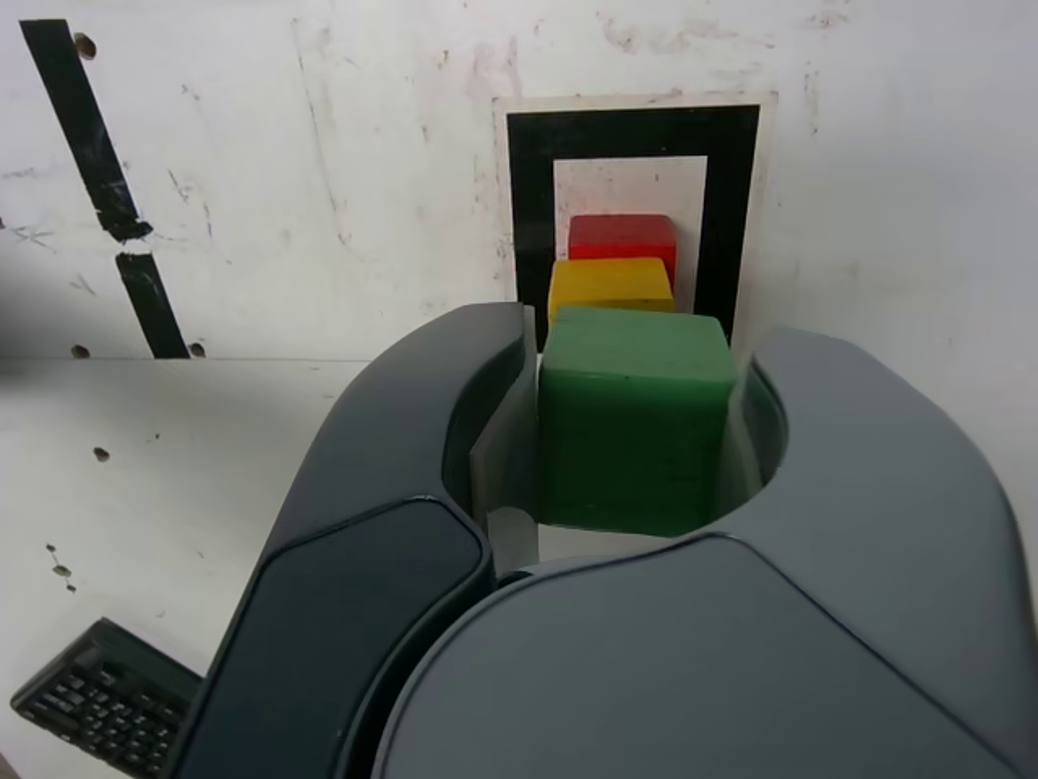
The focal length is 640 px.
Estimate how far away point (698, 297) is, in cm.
27.9
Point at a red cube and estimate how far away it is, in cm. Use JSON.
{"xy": [600, 236], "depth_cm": 24.2}
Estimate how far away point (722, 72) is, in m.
0.233
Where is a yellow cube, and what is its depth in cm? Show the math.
Location: (636, 284)
Edges: (550, 293), (666, 280)
Apparent size = √((666 - 550)² + (293 - 280)²) = 117 px
Actual size ≈ 3.9 cm
Distance = focal length × actual size / apparent size = 640 × 3.9 / 117 = 21.3 cm
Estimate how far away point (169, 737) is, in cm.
45.8
